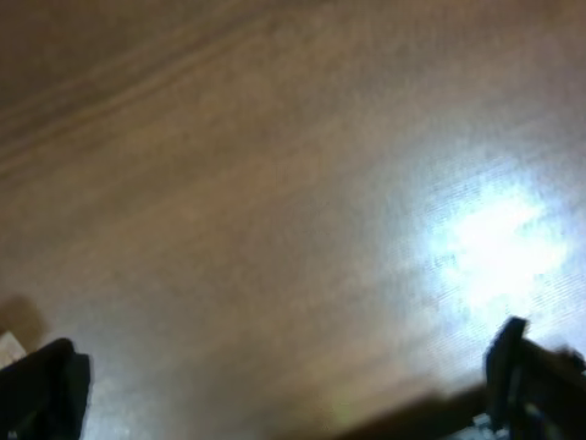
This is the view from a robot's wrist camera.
Of the spot at pixel (352, 302) and the spot at pixel (36, 75), the camera is farther from the spot at pixel (352, 302).
The scene depth at the spot at pixel (200, 308) is 0.288 m.
Measured point to point, the spot at pixel (475, 122) and the spot at pixel (238, 335) are 0.224 m apart.
